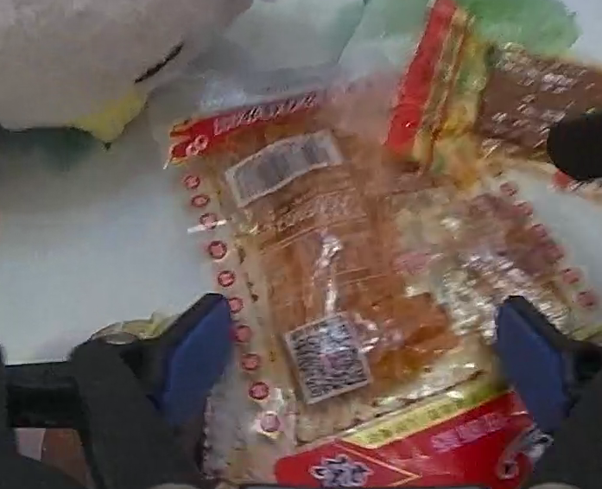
Say the depth of the point at (94, 432).
A. 0.078 meters
B. 0.055 meters
=> A
Which of these two is further from the camera: the point at (263, 18), the point at (338, 116)?
A. the point at (338, 116)
B. the point at (263, 18)
=> B
The point at (378, 260) vs the point at (324, 3), which is nearer the lens?
A. the point at (324, 3)
B. the point at (378, 260)
=> B
Depth of the point at (446, 327) from the viewer?
A. 0.168 meters
B. 0.287 meters
=> A
Length of the straight line joining the point at (324, 3) and the point at (263, 18)?
A. 0.027 meters
B. 0.012 meters
=> A
